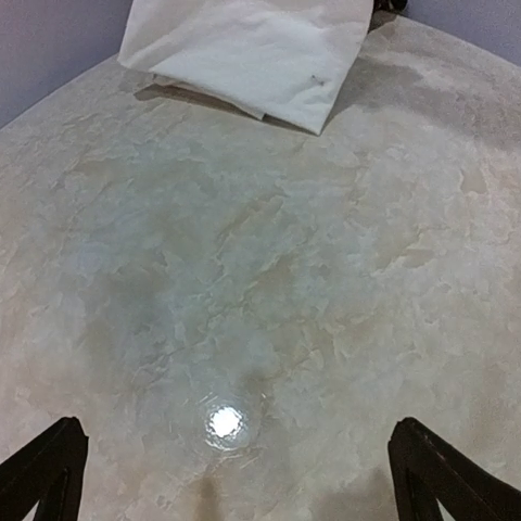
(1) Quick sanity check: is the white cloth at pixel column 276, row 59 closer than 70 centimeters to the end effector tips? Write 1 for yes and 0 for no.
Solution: 1
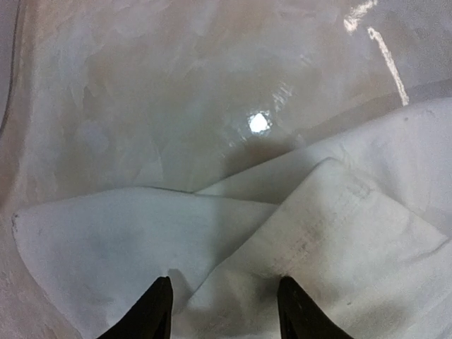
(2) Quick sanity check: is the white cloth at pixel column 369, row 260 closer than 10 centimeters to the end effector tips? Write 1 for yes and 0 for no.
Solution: 1
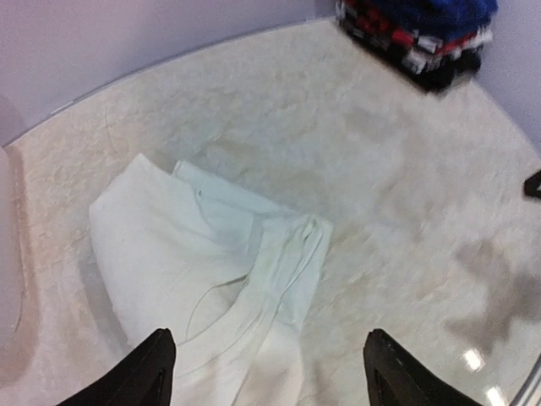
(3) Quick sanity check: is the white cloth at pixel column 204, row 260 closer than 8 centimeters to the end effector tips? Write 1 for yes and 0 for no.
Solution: 0
